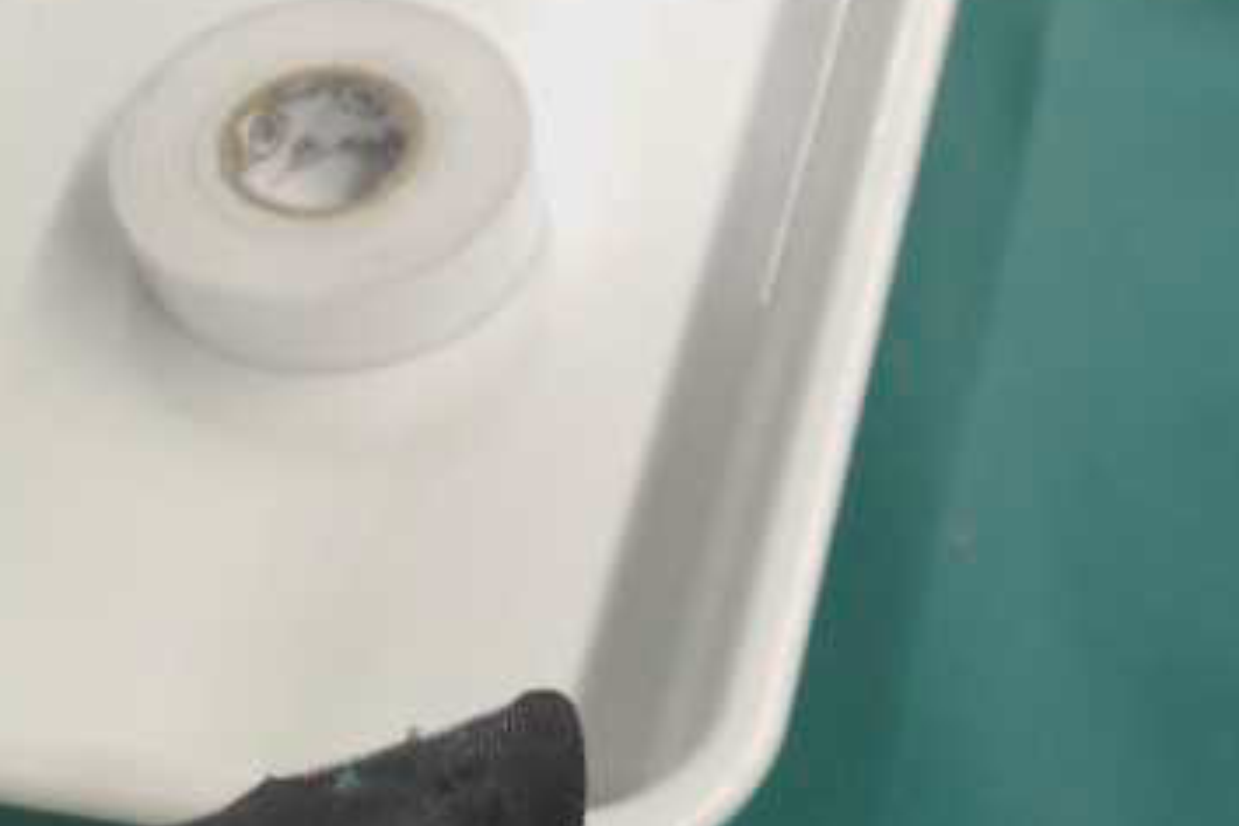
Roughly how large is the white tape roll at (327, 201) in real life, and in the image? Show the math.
Physical size ~ 7.3 cm
Edge pixels: (117, 215), (530, 156)
Size in pixels = sqrt((530 - 117)**2 + (215 - 156)**2) = 417 px
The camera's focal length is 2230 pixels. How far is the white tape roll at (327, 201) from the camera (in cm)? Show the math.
Depth = focal length * physical size / size in pixels = 2230 * 7.3 / 417 = 39.0 cm
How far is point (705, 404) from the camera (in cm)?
40.1
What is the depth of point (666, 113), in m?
0.438
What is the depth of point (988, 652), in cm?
37.8
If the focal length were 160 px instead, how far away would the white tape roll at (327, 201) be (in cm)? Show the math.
Depth = focal length * physical size / size in pixels = 160 * 7.3 / 417 = 2.8 cm
